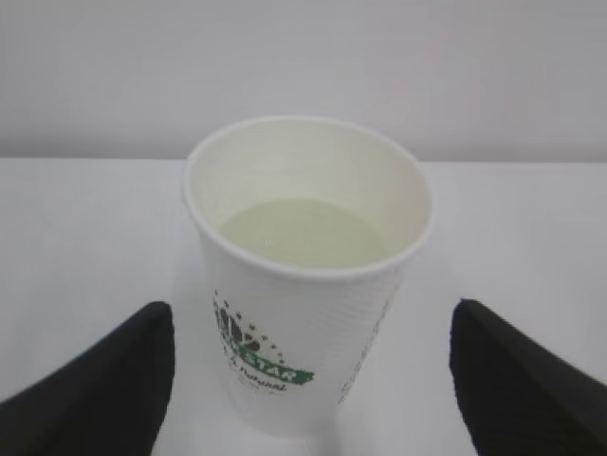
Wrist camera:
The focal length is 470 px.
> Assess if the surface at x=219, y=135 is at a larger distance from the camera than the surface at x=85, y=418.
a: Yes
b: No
a
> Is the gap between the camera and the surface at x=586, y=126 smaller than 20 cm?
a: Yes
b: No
b
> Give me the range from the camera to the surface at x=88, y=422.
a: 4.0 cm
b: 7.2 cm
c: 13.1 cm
b
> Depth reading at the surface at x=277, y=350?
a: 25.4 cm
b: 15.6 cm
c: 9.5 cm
b
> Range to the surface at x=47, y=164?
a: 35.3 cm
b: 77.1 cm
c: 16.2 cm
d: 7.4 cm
a
